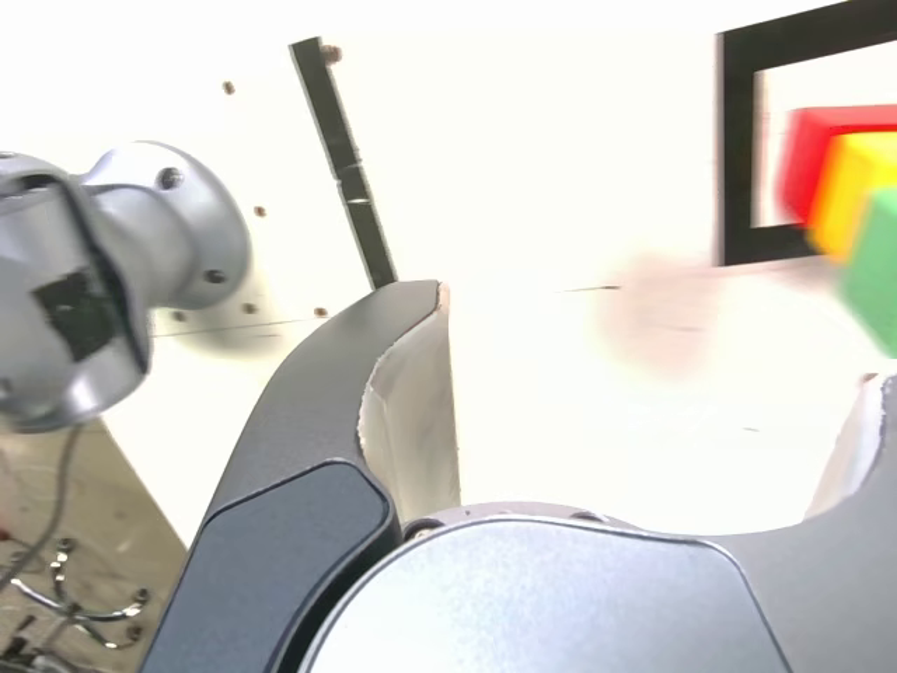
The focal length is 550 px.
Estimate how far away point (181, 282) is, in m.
0.320
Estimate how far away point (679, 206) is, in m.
0.264
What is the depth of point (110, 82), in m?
0.299
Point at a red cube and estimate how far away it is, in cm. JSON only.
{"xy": [815, 126], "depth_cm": 21.2}
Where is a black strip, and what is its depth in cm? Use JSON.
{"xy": [316, 77], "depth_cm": 27.2}
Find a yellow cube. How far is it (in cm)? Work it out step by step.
Position in the image: (861, 161)
Edge pixels: (836, 261), (871, 133)
Size in the image = √((871 − 836)² + (261 − 133)²) = 133 px
Actual size ≈ 4.5 cm
Depth = focal length × actual size ÷ size in the image = 550 × 4.5 ÷ 133 = 18.6 cm
